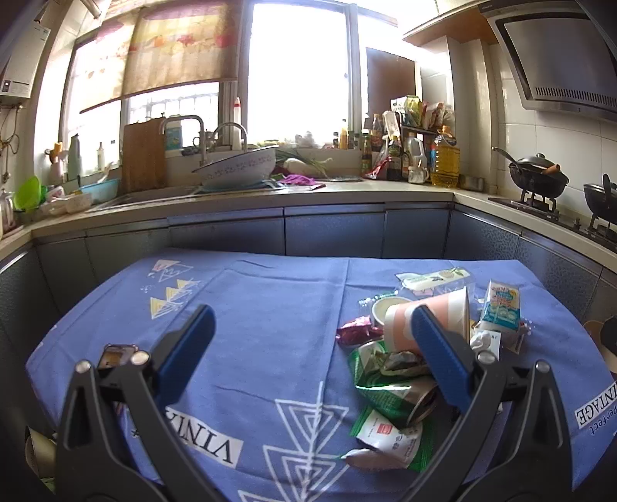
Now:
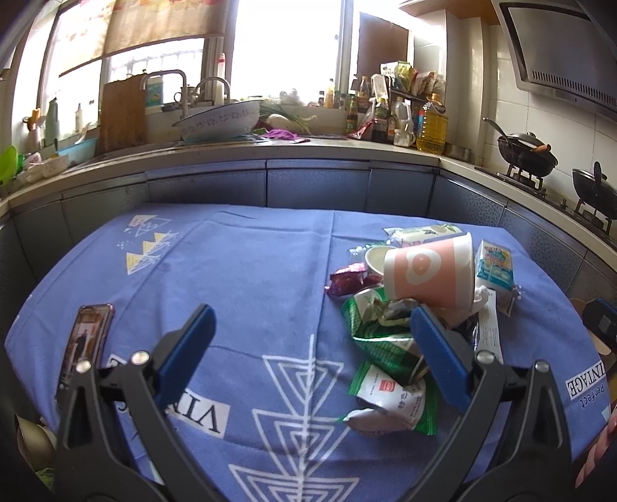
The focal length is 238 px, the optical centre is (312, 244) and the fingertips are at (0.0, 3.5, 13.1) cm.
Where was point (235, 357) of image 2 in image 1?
[250, 399]
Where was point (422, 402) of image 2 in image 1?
[417, 443]
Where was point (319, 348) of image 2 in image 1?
[326, 394]
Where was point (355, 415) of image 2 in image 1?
[352, 454]
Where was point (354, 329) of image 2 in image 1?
[357, 378]
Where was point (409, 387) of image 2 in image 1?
[406, 430]
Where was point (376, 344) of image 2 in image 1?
[376, 392]
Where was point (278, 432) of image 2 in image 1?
[284, 465]
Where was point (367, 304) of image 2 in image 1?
[370, 355]
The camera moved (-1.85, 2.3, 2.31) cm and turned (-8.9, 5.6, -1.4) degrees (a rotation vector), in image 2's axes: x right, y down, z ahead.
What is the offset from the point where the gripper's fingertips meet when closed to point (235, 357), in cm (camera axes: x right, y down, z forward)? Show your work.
In image 1: (250, 399)
Lens distortion: too large to triangulate
Estimated depth ≈ 21.6 cm
Right of the camera ≈ -7.9 cm
Down from the camera ≈ 11.6 cm
Offset = (right, down, depth) - fingertips = (-7.9, 11.6, 21.6) - (0.0, 3.5, 13.1) = (-7.9, 8.1, 8.5) cm
Between the fingers? no
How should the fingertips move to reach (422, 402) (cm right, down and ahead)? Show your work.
In image 1: (417, 443)
Lens distortion: too large to triangulate
Estimated depth ≈ 15.0 cm
Right of the camera ≈ 9.2 cm
Down from the camera ≈ 13.2 cm
Offset = (right, down, depth) - fingertips = (9.2, 13.2, 15.0) - (0.0, 3.5, 13.1) = (9.2, 9.7, 1.9) cm
Between the fingers? no
